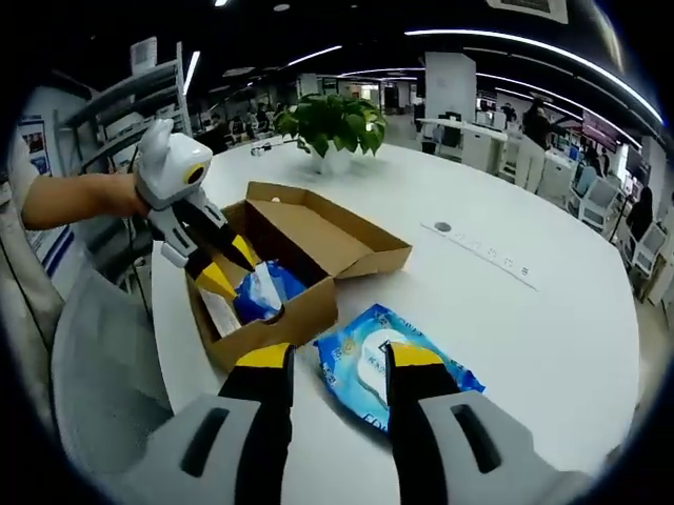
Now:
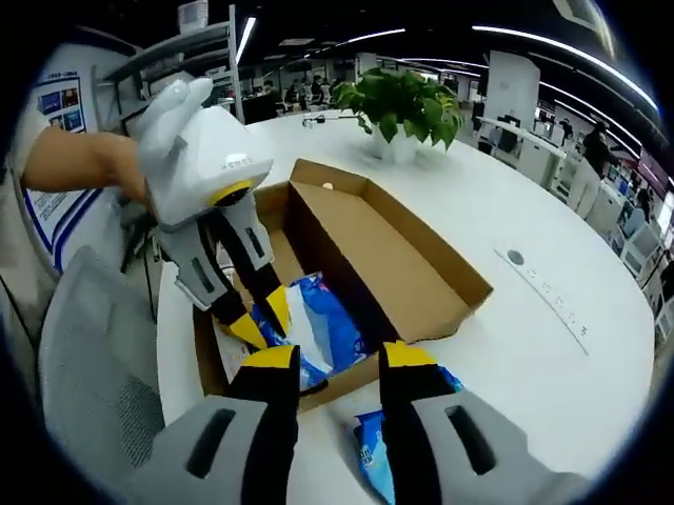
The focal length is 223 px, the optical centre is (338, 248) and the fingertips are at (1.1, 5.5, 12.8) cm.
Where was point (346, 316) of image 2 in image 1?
[297, 281]
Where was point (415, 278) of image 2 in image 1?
[346, 249]
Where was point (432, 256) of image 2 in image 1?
[361, 235]
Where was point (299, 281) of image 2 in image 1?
[262, 262]
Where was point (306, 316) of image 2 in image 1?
[271, 281]
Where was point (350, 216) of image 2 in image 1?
[296, 218]
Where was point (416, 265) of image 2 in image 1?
[349, 243]
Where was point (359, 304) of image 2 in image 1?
[305, 272]
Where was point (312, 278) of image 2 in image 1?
[271, 262]
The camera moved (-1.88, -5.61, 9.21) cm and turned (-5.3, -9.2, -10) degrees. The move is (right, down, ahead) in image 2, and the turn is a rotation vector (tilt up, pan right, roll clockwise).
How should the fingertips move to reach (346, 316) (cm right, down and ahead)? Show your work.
Match in image 1: (297, 281)
Lens distortion: small
Corrected for the turn = (297, 281) rotated by (5.3, 9.2, 10) degrees = (330, 255)
Parallax in y = 255 - 316 = -61 px
Pixels from centre = 255 - 248 = 7 px
Depth = (focal length * move down - pixels from centre * move ahead) / parallax = (223 * (-5.61) - 7 * 9.21) / (-61) = (-1251.03 - 64.47) / (-61) = -1315.5 / (-61) = 21.6 cm
Right of the camera: about 0.9 cm
Down from the camera: about 6.8 cm
From the fingertips = (right, down, depth) - fingertips = (0.9, 6.8, 21.6) - (1.1, 5.5, 12.8) = (-0.2, 1.3, 8.8) cm
Between the fingers? no
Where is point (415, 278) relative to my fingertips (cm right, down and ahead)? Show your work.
Match in image 1: (346, 249)
Lens distortion: small
Corrected for the turn = (346, 249) rotated by (5.3, 9.2, 10) degrees = (384, 233)
Parallax in y = 233 - 278 = -45 px
Pixels from centre = 233 - 248 = -15 px
Depth = (focal length * move down - pixels from centre * move ahead) / parallax = (223 * (-5.61) - (-15) * 9.21) / (-45) = (-1251.03 - (-138.15)) / (-45) = -1112.88 / (-45) = 24.7 cm
Right of the camera: about 9.0 cm
Down from the camera: about 3.5 cm
From the fingertips = (right, down, depth) - fingertips = (9.0, 3.5, 24.7) - (1.1, 5.5, 12.8) = (7.9, -2.0, 11.9) cm
Between the fingers? no
